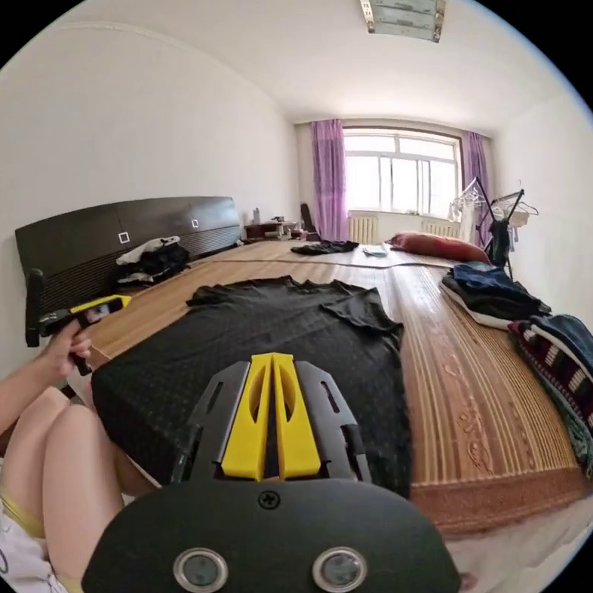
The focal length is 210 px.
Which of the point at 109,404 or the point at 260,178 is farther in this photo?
the point at 260,178

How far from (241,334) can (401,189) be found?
16.499 feet

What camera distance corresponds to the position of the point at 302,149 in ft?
13.78

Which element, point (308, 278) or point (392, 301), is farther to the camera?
point (308, 278)

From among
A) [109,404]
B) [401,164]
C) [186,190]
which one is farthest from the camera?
[401,164]

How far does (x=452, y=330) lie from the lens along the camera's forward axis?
0.56m

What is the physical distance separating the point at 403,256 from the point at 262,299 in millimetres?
1123

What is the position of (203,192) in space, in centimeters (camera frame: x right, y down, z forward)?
(-100.4, -121.1, 210.8)

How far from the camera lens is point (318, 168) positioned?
4229 mm

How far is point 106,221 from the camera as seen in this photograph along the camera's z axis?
115.6 centimetres

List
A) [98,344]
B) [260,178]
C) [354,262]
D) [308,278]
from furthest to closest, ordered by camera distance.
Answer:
[260,178] > [354,262] > [308,278] > [98,344]

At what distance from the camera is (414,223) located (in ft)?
14.02

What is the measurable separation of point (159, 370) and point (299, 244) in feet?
6.31

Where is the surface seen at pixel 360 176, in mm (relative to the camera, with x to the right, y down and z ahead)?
(1461, -2704, 4341)

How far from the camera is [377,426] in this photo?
305 millimetres

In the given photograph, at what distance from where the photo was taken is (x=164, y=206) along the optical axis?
65.21 inches

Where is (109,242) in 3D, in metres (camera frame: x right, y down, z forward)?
(-1.383, -0.474, 1.191)

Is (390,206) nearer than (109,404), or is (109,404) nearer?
(109,404)

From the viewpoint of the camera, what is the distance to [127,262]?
1127 mm

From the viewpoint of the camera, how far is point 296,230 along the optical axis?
134.94 inches

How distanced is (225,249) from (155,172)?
1179 mm

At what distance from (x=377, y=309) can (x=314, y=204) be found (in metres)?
4.35

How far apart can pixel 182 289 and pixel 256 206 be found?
2.46 m
